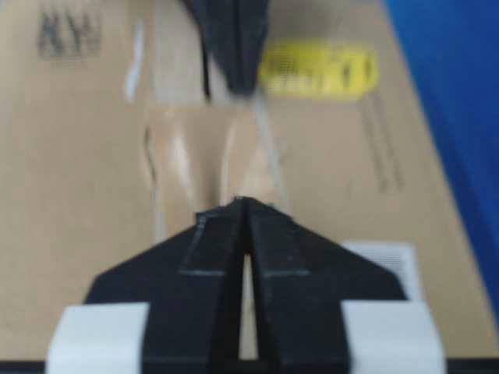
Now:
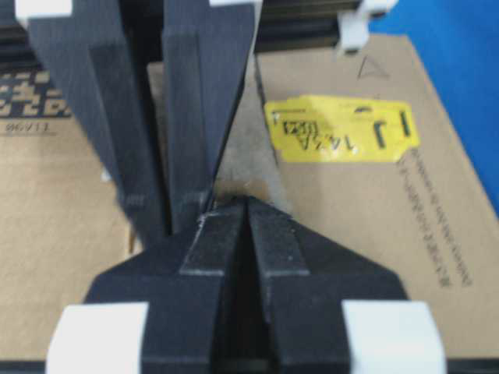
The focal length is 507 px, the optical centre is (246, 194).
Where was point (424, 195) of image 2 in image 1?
[379, 123]
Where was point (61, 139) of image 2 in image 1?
[94, 74]
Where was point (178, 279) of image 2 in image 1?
on the gripper
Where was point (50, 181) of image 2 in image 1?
[86, 104]
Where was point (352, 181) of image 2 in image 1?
[322, 111]
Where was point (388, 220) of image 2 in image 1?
[349, 138]
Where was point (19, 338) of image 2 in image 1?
[67, 207]
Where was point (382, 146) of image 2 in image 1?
[347, 86]
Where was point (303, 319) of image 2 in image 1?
on the gripper
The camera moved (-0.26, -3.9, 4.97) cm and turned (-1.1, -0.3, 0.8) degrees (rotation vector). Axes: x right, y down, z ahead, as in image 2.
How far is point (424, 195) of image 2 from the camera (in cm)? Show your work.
Same point in image 1: (379, 123)
Lens distortion: small
Without the rotation = (379, 123) rotated by (1.1, 0.3, -0.8) degrees = (381, 111)
Disparity in y = 111 - 195 = -84 px
Pixels from centre = 111 - 194 = -83 px
Depth = (focal length * move down - pixels from centre * move ahead) / disparity = (507 * (-3.9) - (-83) * 4.97) / (-84) = (-1977.3 - (-412.51)) / (-84) = -1564.79 / (-84) = 18.6 cm
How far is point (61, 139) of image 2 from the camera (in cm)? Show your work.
Same point in image 1: (94, 74)
Lens distortion: small
Without the rotation = (94, 74) rotated by (1.1, 0.3, -0.8) degrees = (94, 66)
Disparity in y = 66 - 139 = -73 px
Pixels from centre = 66 - 194 = -128 px
Depth = (focal length * move down - pixels from centre * move ahead) / disparity = (507 * (-3.9) - (-128) * 4.97) / (-73) = (-1977.3 - (-636.16)) / (-73) = -1341.14 / (-73) = 18.4 cm
